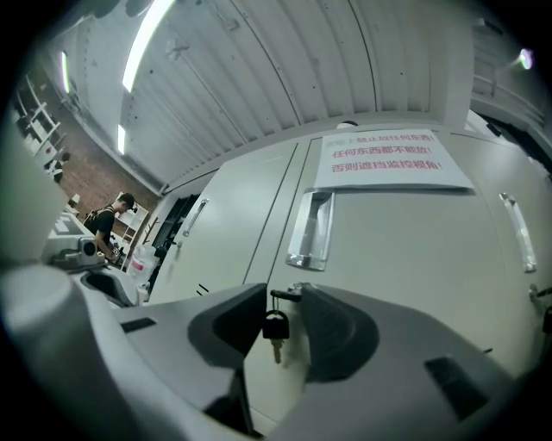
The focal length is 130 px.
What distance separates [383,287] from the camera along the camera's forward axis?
8.5 cm

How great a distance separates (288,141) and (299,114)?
1139 millimetres

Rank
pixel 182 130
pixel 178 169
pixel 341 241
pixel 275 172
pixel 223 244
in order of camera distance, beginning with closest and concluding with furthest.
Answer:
1. pixel 341 241
2. pixel 223 244
3. pixel 275 172
4. pixel 182 130
5. pixel 178 169

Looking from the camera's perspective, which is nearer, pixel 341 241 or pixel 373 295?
pixel 373 295

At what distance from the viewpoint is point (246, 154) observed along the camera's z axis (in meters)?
0.369

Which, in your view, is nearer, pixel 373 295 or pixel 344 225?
pixel 373 295

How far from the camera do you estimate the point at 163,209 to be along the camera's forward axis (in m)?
2.887

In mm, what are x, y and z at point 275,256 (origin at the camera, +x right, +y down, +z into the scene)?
(-5, 42, 147)

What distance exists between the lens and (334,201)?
15.0 cm

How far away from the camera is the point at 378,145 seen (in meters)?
0.163

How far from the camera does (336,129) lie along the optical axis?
0.784 feet

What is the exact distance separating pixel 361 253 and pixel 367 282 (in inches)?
1.07

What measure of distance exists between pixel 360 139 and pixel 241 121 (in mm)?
1567

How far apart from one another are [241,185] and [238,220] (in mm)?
98

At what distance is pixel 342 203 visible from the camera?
0.144 metres

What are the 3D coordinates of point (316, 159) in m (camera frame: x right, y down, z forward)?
(0.062, -0.103, 0.208)

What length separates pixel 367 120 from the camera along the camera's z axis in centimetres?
79.7

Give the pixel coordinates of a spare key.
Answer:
(277, 332)
